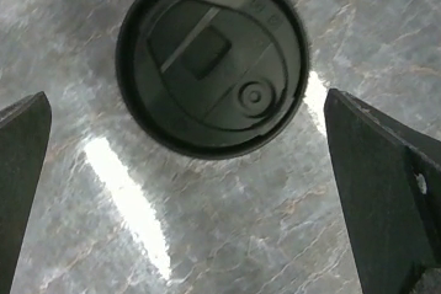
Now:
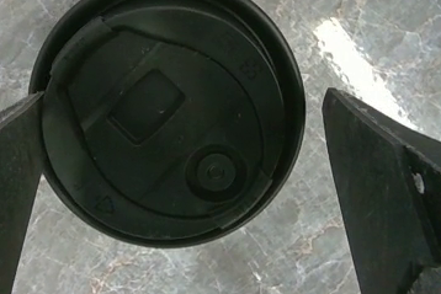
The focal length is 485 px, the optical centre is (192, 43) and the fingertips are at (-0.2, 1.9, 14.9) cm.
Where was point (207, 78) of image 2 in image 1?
[249, 32]
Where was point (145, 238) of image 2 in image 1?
[207, 146]
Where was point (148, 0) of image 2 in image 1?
out of view
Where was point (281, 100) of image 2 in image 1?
[299, 52]
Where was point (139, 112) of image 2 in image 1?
[200, 57]
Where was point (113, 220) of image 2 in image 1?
[185, 135]
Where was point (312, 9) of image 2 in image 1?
[312, 18]
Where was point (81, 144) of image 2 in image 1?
[162, 81]
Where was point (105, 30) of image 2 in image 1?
out of view
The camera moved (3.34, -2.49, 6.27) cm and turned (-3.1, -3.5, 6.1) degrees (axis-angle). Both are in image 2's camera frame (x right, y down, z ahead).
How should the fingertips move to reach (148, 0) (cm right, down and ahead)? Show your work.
In image 1: out of view, so can't triangulate
Depth ~ 14.2 cm
Right of the camera = (x - centre x) * depth / focal length = (148 - 192) * 14.2 / 485 = -1.3 cm
Down from the camera = (y - centre y) * depth / focal length = (0 - 43) * 14.2 / 485 = -1.3 cm
From the fingertips = (right, down, depth) - fingertips = (-1.3, -1.3, 14.2) - (-0.2, 1.9, 14.9) = (-1.1, -3.2, -0.7) cm
If I closed now, would that point be between the fingertips? no
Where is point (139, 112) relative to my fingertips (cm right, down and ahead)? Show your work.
In image 1: (200, 57)
Lens distortion: small
Corrected for the turn = (200, 57) rotated by (3.1, 3.5, -6.1) degrees = (230, 28)
Parallax in x = 230 - 139 = 91 px
Pixels from centre = 230 - 192 = 38 px
Depth = (focal length * move right - pixels from centre * move ahead) / parallax = (485 * 3.34 - 38 * 6.27) / 91 = (1619.9 - 238.26) / 91 = 1381.64 / 91 = 15.2 cm
Right of the camera = (x - centre x) * depth / focal length = (139 - 192) * 15.2 / 485 = -1.7 cm
Down from the camera = (y - centre y) * depth / focal length = (112 - 43) * 15.2 / 485 = 2.2 cm
From the fingertips = (right, down, depth) - fingertips = (-1.7, 2.2, 15.2) - (-0.2, 1.9, 14.9) = (-1.5, 0.3, 0.3) cm
If I closed now, would that point be between the fingertips? yes
